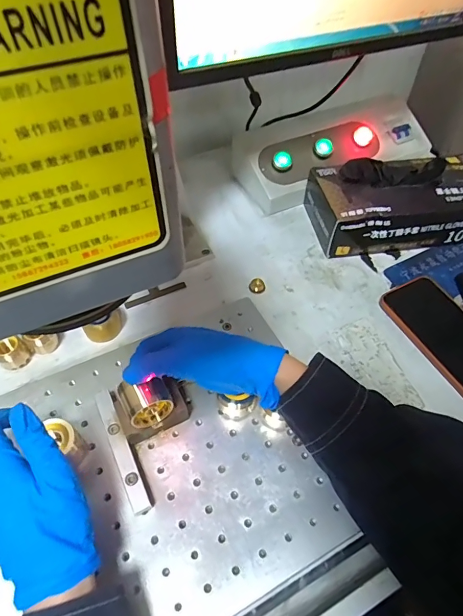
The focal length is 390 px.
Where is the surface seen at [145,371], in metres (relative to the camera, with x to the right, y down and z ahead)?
(-0.073, 0.054, 0.332)

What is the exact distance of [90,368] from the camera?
42.4cm

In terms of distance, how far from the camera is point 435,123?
0.920 metres

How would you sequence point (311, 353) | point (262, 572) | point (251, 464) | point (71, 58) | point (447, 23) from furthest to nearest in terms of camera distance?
point (447, 23)
point (311, 353)
point (251, 464)
point (262, 572)
point (71, 58)

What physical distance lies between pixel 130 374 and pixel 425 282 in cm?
36.7

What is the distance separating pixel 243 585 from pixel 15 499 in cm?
18.3

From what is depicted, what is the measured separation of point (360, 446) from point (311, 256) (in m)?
0.277

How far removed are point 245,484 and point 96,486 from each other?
13.2 cm

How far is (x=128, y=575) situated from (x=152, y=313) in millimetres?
264

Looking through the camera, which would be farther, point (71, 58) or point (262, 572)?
point (262, 572)

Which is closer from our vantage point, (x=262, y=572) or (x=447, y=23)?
(x=262, y=572)

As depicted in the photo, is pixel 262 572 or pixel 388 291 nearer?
pixel 262 572

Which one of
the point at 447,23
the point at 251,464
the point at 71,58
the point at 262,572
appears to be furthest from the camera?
the point at 447,23

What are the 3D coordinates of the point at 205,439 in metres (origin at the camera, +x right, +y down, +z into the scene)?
(-0.025, 0.126, 0.374)

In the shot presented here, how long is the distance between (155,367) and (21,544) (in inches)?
5.82

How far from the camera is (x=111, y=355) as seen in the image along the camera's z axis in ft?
1.426

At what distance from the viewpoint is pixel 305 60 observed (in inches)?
17.99

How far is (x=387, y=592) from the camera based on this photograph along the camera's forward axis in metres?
0.330

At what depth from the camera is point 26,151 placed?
0.263 ft

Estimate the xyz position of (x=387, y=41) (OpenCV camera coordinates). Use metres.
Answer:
(0.196, -0.335, 0.493)

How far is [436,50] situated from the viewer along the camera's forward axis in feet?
2.696

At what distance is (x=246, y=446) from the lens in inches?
14.62

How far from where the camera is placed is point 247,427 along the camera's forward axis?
383 millimetres
